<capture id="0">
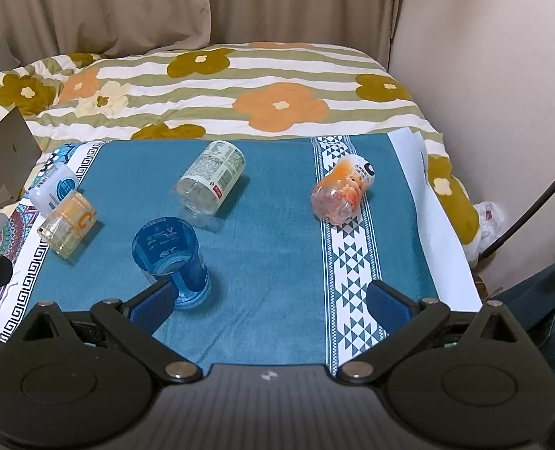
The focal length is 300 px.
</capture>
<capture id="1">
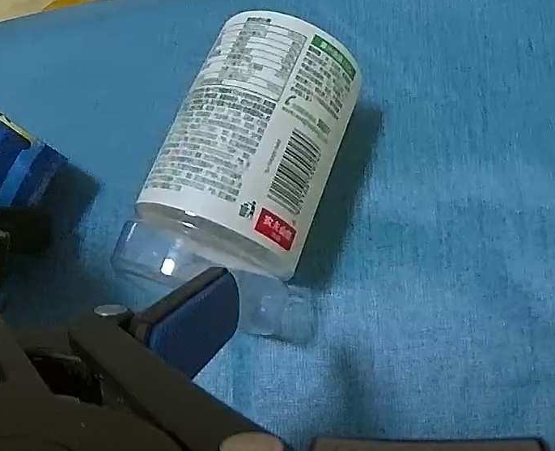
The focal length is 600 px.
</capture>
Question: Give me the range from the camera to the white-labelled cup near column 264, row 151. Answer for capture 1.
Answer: Roughly 7.8 in from the viewpoint.

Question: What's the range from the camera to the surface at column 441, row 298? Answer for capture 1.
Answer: Depth: 8.6 in.

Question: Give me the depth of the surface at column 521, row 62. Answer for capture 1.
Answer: Approximately 9.6 in.

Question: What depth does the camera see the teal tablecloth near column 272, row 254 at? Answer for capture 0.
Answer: I'd say 14.2 in.

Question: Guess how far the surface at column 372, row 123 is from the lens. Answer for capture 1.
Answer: About 10.0 in from the camera.

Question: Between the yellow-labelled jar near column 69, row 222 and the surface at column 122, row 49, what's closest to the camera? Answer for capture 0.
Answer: Should be the yellow-labelled jar near column 69, row 222.

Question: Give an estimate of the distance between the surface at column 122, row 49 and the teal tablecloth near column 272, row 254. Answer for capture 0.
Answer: Best guess: 61.0 in.

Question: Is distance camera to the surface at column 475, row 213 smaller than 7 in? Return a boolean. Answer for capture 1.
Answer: False

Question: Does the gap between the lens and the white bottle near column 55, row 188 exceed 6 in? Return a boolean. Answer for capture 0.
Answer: True

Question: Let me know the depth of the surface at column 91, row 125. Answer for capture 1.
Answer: That's 12.0 in.

